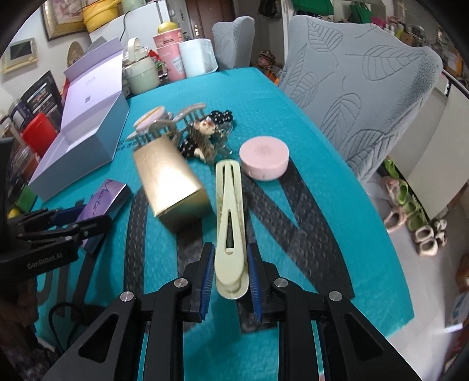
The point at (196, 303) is 60mm above the tabletop.
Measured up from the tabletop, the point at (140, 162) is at 36mm.
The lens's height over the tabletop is 137mm.
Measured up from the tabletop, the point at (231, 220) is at 27mm.
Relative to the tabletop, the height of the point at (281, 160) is 18mm.
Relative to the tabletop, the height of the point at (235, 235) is 28mm.
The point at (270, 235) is 0mm above the tabletop.
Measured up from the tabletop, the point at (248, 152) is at 18mm.
